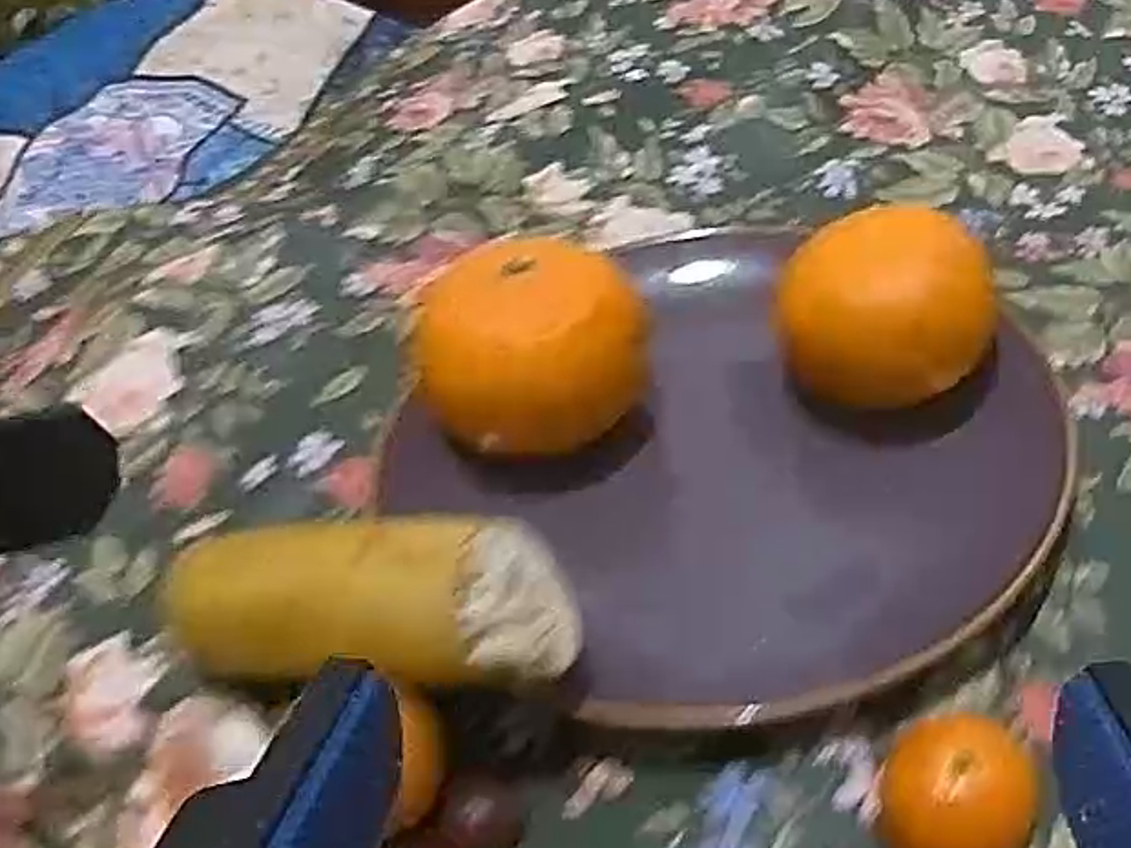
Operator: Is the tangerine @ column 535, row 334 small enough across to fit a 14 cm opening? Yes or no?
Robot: yes
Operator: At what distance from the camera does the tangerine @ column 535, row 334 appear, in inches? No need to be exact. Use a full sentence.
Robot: Relative to the camera, the tangerine @ column 535, row 334 sits at a depth of 12 in.
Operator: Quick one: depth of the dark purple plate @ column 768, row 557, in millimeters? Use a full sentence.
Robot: From where the picture was taken, the dark purple plate @ column 768, row 557 is about 296 mm away.
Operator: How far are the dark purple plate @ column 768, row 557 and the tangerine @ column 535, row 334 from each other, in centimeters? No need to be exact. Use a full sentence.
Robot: The segment joining the dark purple plate @ column 768, row 557 and the tangerine @ column 535, row 334 has a length of 9 cm.
